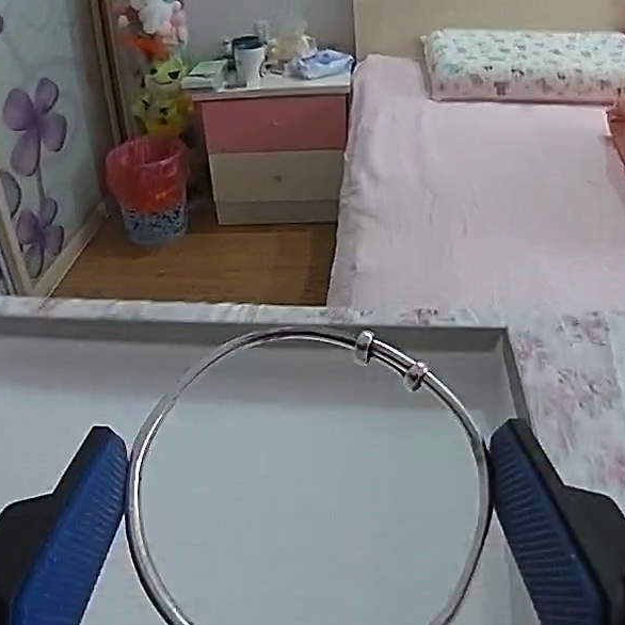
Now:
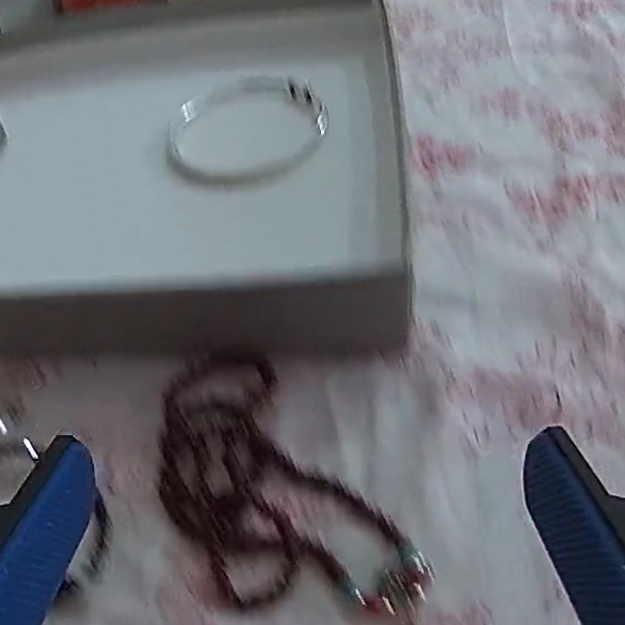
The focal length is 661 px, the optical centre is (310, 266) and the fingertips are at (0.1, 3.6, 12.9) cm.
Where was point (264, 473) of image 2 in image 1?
out of view
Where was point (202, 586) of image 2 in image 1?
out of view
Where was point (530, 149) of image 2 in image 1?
out of view
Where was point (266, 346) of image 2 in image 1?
out of view
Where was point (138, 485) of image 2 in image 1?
out of view
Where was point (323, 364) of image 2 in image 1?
out of view
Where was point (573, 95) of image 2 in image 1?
out of view
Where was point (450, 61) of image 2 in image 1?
[565, 410]
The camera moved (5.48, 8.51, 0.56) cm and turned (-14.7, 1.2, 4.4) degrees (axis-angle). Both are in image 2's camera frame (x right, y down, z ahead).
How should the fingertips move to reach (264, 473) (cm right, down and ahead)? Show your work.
Match in image 1: out of view, so can't triangulate
Estimated depth ≈ 16.8 cm
Right of the camera ≈ -1.2 cm
Down from the camera ≈ 5.5 cm
Offset = (right, down, depth) − fingertips = (-1.2, 5.5, 16.8) − (0.1, 3.6, 12.9) = (-1.3, 1.9, 3.9) cm
Between the fingers? no
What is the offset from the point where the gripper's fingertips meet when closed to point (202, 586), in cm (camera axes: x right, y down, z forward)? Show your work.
Match in image 1: out of view, so can't triangulate
Estimated depth ≈ 14.9 cm
Right of the camera ≈ -2.7 cm
Down from the camera ≈ 8.0 cm
Offset = (right, down, depth) − fingertips = (-2.7, 8.0, 14.9) − (0.1, 3.6, 12.9) = (-2.8, 4.4, 2.0) cm
Between the fingers? no
